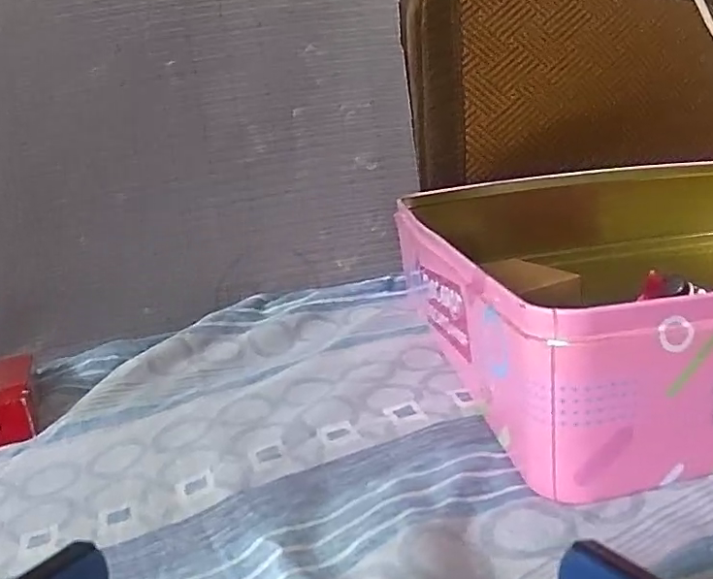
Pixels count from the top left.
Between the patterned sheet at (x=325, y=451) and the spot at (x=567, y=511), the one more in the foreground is the spot at (x=567, y=511).
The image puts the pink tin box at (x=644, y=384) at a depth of 213 mm.
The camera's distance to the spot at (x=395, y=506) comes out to 229 mm.
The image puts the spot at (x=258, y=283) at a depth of 489 mm.
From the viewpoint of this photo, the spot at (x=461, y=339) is 320 mm away.
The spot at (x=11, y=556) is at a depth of 225 mm.
